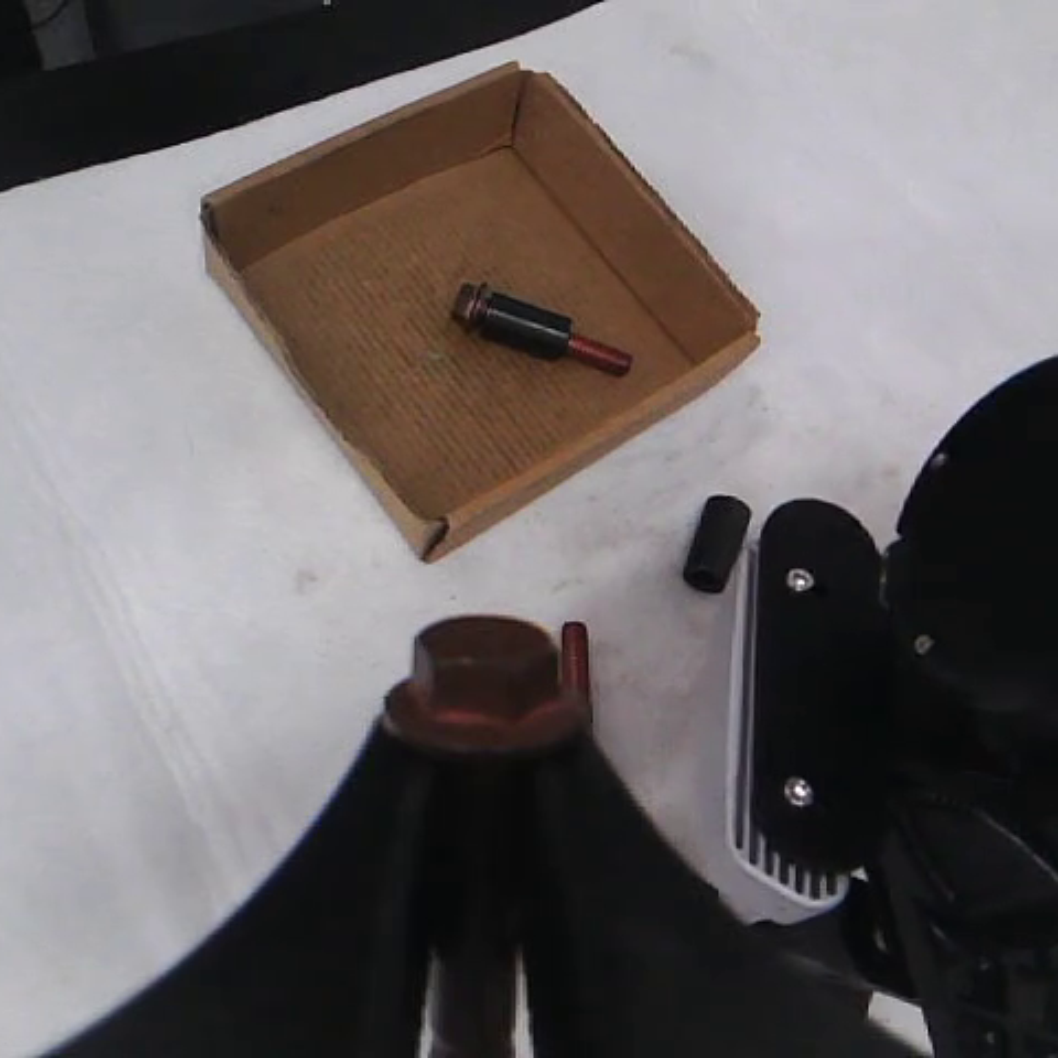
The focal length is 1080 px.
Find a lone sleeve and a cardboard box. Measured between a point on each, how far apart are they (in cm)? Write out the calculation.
Lone sleeve: pixel (719, 543), depth ≈ 40.2 cm
Cardboard box: pixel (353, 333), depth ≈ 42.7 cm
Offset in the image plane ≈ 16.0 cm
Depth offset = 42.7 - 40.2 = 2.5 cm
Total distance = √(offset in the image plane² + depth offset²) = √(16.0² + 2.5²) = 16.2 cm
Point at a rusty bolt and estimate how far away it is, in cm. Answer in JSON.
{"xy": [488, 682], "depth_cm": 10.0}
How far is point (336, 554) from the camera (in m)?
0.388
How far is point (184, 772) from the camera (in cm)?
34.7
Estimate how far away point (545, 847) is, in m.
0.091
